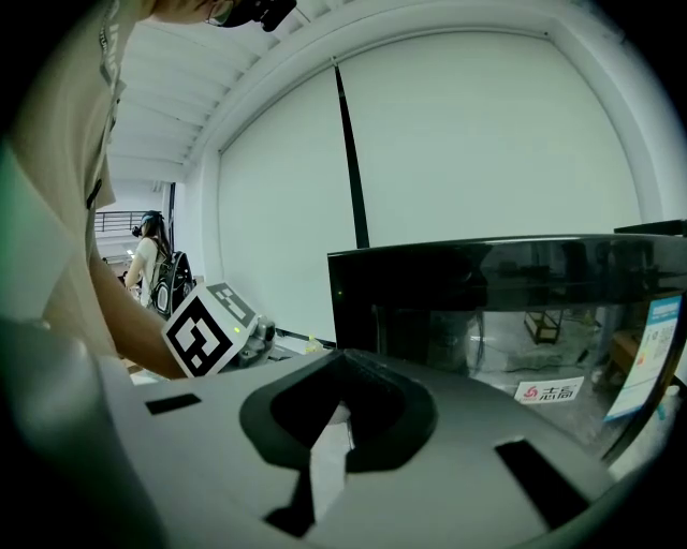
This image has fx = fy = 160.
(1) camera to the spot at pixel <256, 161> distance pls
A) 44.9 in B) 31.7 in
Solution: A
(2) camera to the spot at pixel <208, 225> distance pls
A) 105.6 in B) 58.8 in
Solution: B
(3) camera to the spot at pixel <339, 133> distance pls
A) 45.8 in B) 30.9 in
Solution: B
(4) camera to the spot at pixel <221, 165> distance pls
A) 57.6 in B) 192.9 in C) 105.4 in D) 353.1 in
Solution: A
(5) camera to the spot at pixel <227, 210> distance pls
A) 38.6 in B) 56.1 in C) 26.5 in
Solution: B
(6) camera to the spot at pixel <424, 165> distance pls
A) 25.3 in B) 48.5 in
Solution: A
